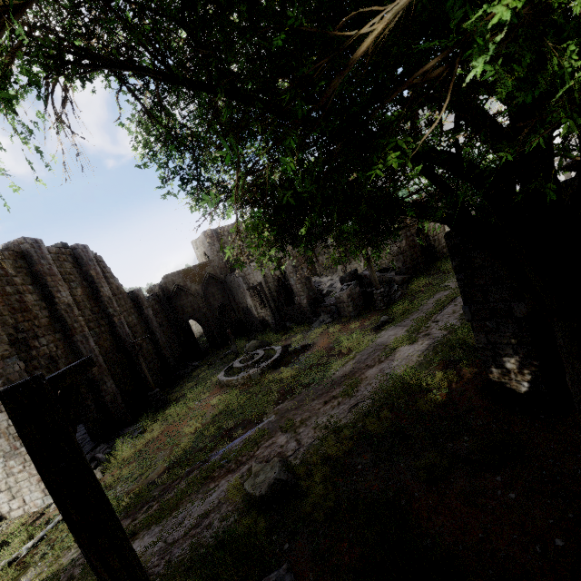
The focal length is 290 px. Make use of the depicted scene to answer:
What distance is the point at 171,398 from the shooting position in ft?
62.8

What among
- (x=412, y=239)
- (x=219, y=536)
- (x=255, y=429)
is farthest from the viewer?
(x=412, y=239)

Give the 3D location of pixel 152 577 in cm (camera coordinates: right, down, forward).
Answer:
(-320, 665, 672)

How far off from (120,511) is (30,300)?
11.9 metres

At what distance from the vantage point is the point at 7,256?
14.9 meters

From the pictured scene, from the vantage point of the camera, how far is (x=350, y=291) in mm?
19484

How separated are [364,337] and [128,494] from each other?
1177 cm

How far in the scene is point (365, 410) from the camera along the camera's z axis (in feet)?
31.0

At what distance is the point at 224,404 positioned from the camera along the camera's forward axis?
14.1m

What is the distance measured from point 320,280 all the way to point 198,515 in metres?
29.3

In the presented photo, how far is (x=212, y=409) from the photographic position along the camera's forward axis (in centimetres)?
1452

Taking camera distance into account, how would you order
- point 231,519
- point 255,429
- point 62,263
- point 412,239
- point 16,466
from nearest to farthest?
point 231,519, point 255,429, point 16,466, point 62,263, point 412,239

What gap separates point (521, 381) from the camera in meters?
7.14

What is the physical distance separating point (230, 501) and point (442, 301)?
13407 mm

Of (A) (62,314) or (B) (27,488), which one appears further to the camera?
(A) (62,314)

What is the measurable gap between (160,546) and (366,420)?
634 cm

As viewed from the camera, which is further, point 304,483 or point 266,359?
point 266,359

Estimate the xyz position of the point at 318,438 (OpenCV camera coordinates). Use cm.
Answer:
(85, 451, 888)

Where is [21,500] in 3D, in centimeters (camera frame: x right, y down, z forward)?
(-1157, 903, 1248)

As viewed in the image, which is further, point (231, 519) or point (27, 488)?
point (27, 488)

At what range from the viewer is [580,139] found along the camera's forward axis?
2.62m

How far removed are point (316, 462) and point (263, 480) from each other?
5.04 feet

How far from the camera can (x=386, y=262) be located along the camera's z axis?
3378 centimetres
